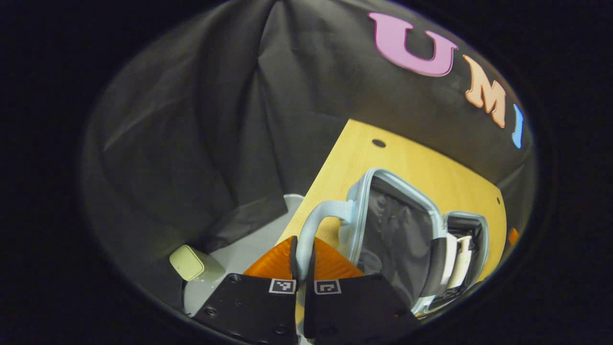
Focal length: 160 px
Operator: What's the length of the vector from the suitcase lid seen at [390, 225] to the surface at [366, 193]?
A. 6.7 cm
B. 13.9 cm
C. 1.5 cm
D. 3.2 cm
Robot: B.
Operator: Determine the distance from the surface at [316, 94] to the bench seen at [412, 163].
A. 12.3 cm
B. 6.4 cm
C. 46.2 cm
D. 23.9 cm
Robot: C.
Operator: Compared with the surface at [366, 193], is the bench seen at [412, 163] farther from the camera?
A. No
B. Yes
Robot: B.
Operator: Which has the larger depth value, the surface at [316, 94] or the suitcase lid seen at [390, 225]?
A. the surface at [316, 94]
B. the suitcase lid seen at [390, 225]
Robot: A.
Operator: Does the surface at [300, 103] sit beyond the 30 cm mark from the camera?
A. No
B. Yes
Robot: B.
Operator: Which has the larger depth value, the surface at [323, 120] or the surface at [300, 218]?
A. the surface at [323, 120]
B. the surface at [300, 218]
Robot: A.
Operator: What distance is the surface at [222, 116] from the camera at?
A. 23.3 cm
B. 43.6 cm
Robot: B.
